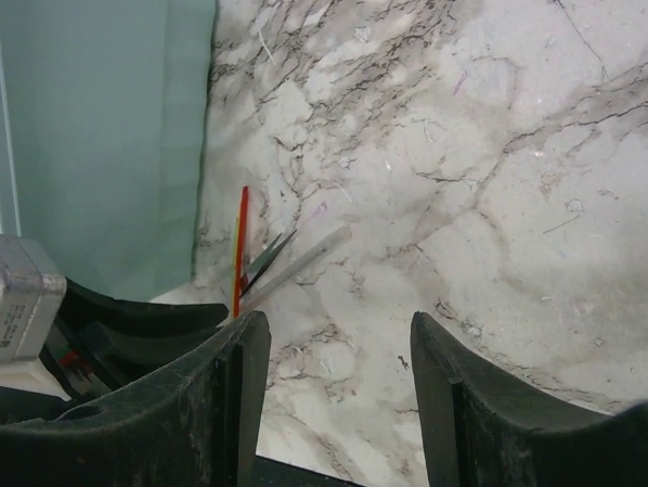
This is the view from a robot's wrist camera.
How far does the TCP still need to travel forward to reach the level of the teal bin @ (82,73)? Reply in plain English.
Approximately 6.6 inches.
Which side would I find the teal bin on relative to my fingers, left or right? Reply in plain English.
For the teal bin, it's left.
